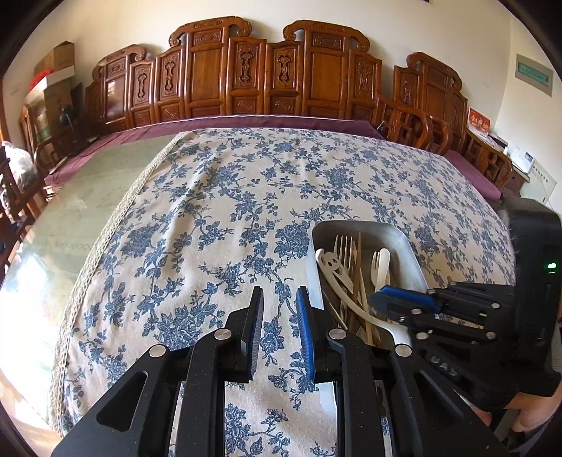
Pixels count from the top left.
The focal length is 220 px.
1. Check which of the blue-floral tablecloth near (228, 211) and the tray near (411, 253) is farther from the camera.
the blue-floral tablecloth
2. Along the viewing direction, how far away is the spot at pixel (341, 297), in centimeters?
20.2 cm
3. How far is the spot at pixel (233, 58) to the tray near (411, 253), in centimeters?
133.4 cm
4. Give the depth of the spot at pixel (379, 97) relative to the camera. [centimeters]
98.9 cm
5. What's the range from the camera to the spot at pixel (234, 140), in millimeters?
507 mm
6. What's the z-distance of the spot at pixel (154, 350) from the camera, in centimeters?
6.4 cm
